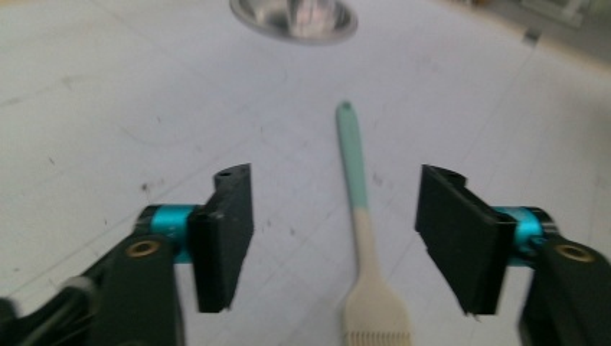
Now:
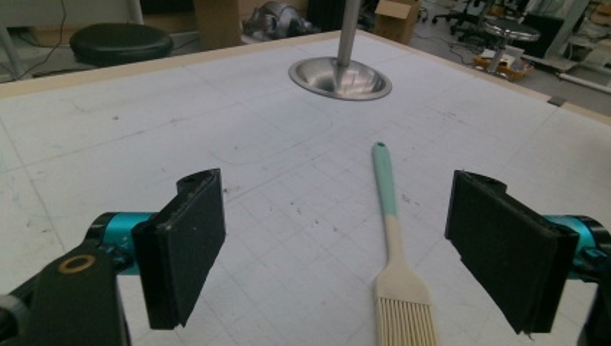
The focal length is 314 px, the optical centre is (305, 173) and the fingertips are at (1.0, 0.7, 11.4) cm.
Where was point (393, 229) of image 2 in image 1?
[364, 227]
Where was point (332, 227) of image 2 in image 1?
[288, 228]
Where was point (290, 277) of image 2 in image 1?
[236, 312]
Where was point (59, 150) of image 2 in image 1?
out of view
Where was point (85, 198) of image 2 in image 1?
out of view
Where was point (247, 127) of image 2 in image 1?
[173, 86]
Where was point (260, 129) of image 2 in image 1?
[191, 88]
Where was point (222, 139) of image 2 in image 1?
[139, 106]
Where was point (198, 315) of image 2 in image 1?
out of view
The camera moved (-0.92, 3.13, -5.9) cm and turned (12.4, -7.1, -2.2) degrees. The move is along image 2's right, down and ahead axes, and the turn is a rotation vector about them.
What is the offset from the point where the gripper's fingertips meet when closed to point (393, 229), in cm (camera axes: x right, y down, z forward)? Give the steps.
Match in image 1: (364, 227)
Lens distortion: small
Corrected for the turn = (364, 227) rotated by (-12.4, 7.1, 2.2) degrees = (407, 307)
Shift in y = 307 - 229 = 78 px
Pixels from centre = 307 - 173 = 134 px
Depth = (focal length · move down - pixels from centre · move ahead) / shift = (314 · 3.13 - 134 · (-5.9)) / 78 = (982.82 - (-790.6)) / 78 = 1773.42 / 78 = 22.7 cm
Right of the camera = (x - centre x) · depth / focal length = (393 - 305) · 22.7 / 314 = 6.4 cm
Down from the camera = (y - centre y) · depth / focal length = (229 - 173) · 22.7 / 314 = 4.0 cm
From the fingertips = (right, down, depth) - fingertips = (6.4, 4.0, 22.7) - (1.0, 0.7, 11.4) = (5.4, 3.3, 11.3) cm
If I closed now, would that point be between the fingertips? no
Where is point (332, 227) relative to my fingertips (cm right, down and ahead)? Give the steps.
Match in image 1: (288, 228)
Lens distortion: small
Corrected for the turn = (288, 228) rotated by (-12.4, 7.1, 2.2) degrees = (324, 302)
Shift in y = 302 - 227 = 75 px
Pixels from centre = 302 - 173 = 129 px
Depth = (focal length · move down - pixels from centre · move ahead) / shift = (314 · 3.13 - 129 · (-5.9)) / 75 = (982.82 - (-761.1)) / 75 = 1743.92 / 75 = 23.3 cm
Right of the camera = (x - centre x) · depth / focal length = (332 - 305) · 23.3 / 314 = 2.0 cm
Down from the camera = (y - centre y) · depth / focal length = (227 - 173) · 23.3 / 314 = 4.0 cm
From the fingertips = (right, down, depth) - fingertips = (2.0, 4.0, 23.3) - (1.0, 0.7, 11.4) = (1.0, 3.3, 11.9) cm
If I closed now, would that point be between the fingertips? no
